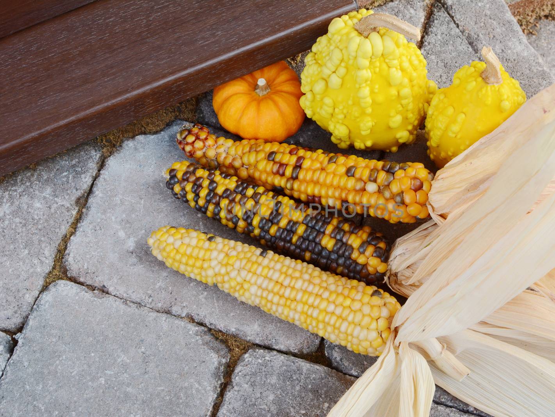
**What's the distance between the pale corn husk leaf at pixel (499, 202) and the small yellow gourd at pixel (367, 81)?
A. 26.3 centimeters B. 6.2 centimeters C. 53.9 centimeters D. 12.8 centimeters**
D

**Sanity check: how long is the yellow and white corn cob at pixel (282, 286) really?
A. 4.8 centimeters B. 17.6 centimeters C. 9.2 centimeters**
B

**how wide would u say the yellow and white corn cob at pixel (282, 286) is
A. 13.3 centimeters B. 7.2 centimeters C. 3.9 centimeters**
C

